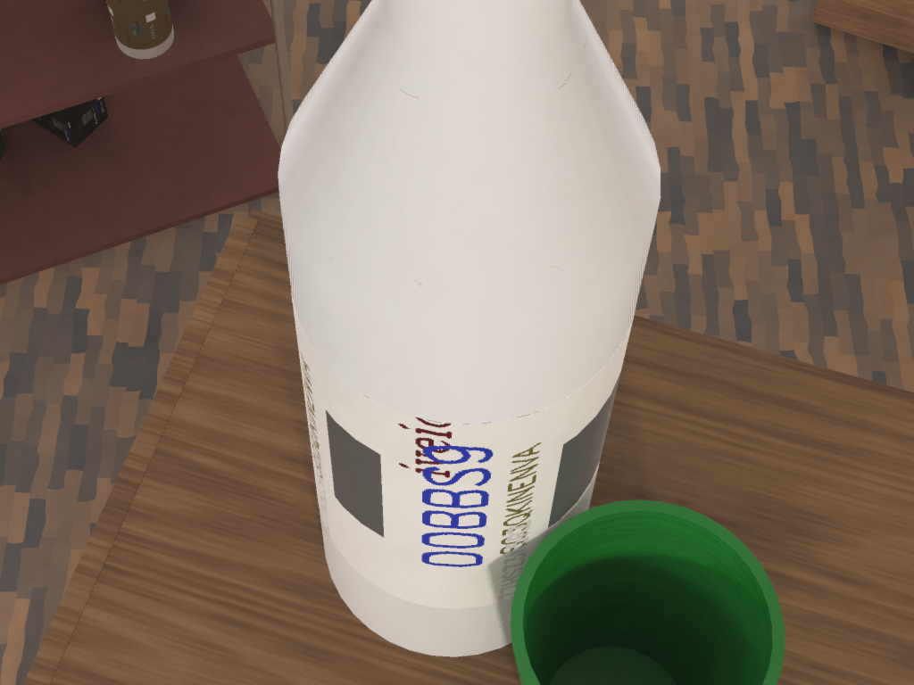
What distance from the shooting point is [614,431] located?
50.0cm

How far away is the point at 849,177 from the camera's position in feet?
6.329

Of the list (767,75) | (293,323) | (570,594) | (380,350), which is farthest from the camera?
(767,75)

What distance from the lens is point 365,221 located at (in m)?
0.293

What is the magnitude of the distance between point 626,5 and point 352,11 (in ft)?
1.142

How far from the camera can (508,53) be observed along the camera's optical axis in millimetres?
265

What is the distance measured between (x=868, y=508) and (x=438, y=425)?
204 mm

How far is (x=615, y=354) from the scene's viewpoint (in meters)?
0.343

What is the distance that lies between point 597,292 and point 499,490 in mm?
75

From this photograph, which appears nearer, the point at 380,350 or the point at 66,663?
the point at 380,350

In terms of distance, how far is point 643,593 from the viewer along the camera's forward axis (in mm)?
435

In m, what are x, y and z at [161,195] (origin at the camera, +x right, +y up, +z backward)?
(-0.345, 0.171, -1.882)

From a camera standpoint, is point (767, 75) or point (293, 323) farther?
point (767, 75)

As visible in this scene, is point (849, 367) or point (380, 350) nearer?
point (380, 350)

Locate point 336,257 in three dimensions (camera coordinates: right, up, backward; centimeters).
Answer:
(-2.2, 1.6, -30.2)

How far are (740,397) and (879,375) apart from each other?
1.346 m

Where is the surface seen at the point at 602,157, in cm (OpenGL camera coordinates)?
(2.6, 3.3, -29.2)

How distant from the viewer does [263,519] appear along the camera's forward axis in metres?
0.483

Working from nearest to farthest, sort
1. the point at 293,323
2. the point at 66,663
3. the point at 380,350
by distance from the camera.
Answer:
the point at 380,350 → the point at 66,663 → the point at 293,323

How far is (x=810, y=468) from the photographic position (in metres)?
0.496

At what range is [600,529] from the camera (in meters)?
0.406

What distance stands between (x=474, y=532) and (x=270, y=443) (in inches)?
5.06

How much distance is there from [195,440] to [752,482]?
6.75 inches
